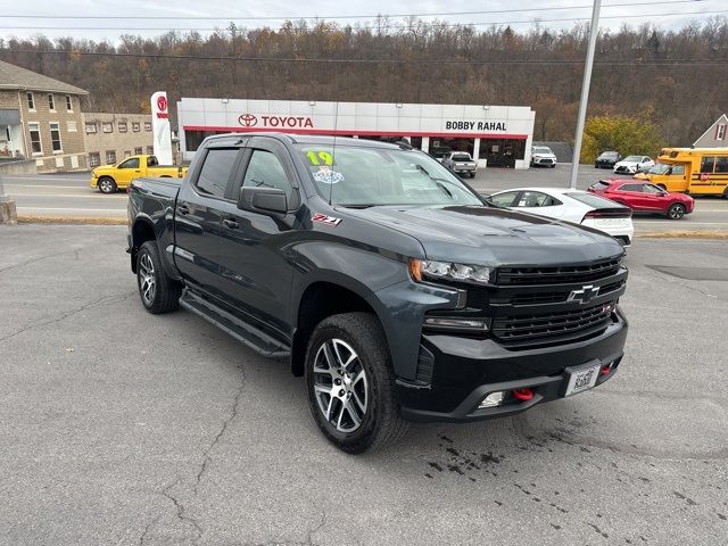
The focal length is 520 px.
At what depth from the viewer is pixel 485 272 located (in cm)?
265

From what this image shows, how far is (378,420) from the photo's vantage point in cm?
295

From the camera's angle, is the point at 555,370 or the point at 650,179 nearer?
the point at 555,370

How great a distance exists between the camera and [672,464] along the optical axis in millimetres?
3299

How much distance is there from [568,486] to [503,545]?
72 cm

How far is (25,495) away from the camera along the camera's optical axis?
276 cm

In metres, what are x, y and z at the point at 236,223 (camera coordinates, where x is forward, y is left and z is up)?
(4.07, 0.99, 0.38)

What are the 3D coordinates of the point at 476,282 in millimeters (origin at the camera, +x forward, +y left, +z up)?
(2645, -566, -49)

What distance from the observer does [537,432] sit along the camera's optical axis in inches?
143

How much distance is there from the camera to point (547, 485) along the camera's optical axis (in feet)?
9.95

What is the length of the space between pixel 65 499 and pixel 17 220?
13.0 metres

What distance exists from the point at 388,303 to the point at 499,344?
2.03 feet

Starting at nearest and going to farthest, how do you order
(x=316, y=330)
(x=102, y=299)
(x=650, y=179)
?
(x=316, y=330)
(x=102, y=299)
(x=650, y=179)

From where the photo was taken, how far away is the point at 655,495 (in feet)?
9.73

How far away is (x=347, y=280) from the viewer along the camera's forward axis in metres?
3.03

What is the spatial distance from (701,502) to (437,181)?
2795 mm

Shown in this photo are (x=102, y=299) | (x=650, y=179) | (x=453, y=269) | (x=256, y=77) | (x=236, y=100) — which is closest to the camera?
(x=453, y=269)

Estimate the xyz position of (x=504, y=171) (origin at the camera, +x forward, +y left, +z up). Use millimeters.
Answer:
(46594, -12511, 9066)

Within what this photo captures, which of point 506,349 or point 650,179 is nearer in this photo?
point 506,349

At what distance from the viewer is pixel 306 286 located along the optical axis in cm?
335

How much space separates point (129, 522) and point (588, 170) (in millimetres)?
54140

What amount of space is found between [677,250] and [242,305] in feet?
38.7

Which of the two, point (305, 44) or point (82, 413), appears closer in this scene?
point (82, 413)
